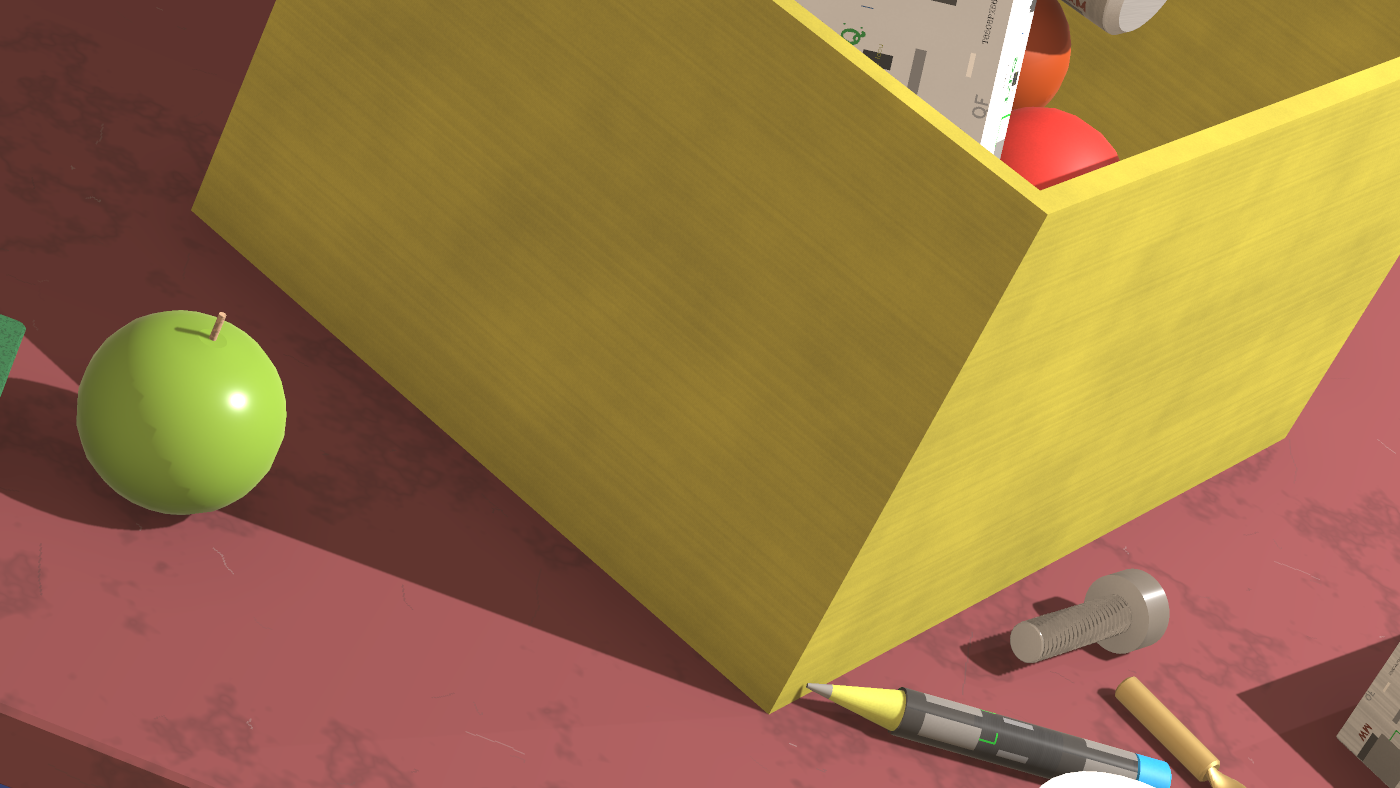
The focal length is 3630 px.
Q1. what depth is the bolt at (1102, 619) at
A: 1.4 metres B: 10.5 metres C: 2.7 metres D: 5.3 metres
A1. A

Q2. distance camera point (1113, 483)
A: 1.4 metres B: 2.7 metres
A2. A

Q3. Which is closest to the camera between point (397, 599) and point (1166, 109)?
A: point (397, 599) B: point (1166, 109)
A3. A

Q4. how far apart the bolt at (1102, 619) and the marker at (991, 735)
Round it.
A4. 0.1 metres

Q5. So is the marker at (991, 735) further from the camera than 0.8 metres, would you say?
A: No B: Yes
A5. B

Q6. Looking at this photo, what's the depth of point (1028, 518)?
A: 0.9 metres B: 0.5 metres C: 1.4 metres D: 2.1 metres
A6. C

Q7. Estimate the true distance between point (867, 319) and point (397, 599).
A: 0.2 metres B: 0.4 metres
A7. A

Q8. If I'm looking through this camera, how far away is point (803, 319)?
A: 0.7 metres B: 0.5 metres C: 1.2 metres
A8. C

